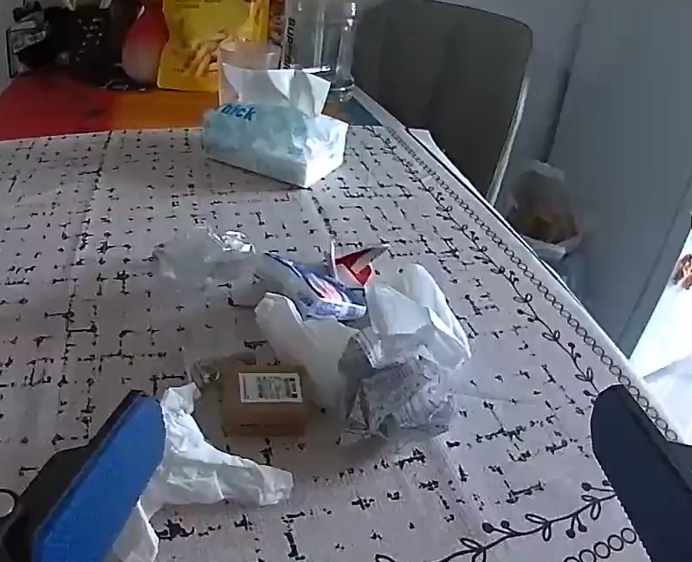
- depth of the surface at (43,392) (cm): 29
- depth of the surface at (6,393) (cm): 28
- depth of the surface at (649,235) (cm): 118
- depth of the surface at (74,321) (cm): 34
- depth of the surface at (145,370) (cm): 32
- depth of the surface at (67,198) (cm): 48
